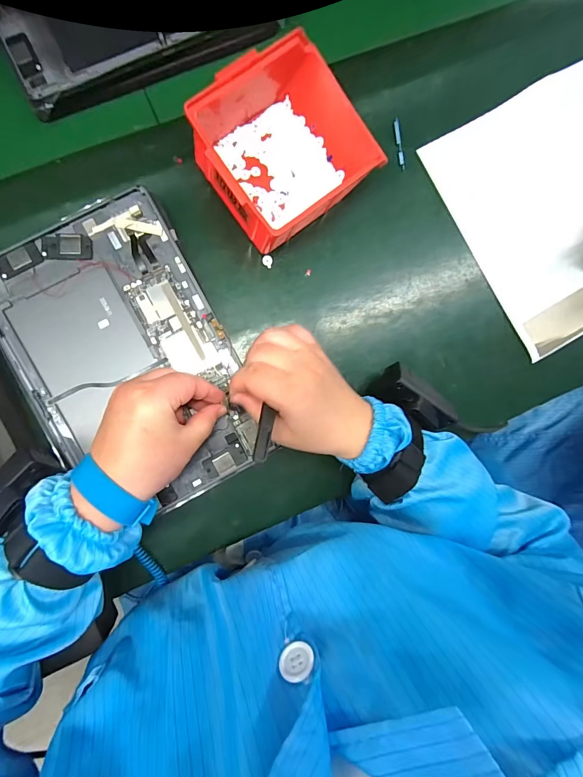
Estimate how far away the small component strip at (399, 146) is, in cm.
35.6
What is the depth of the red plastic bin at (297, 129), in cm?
31.0
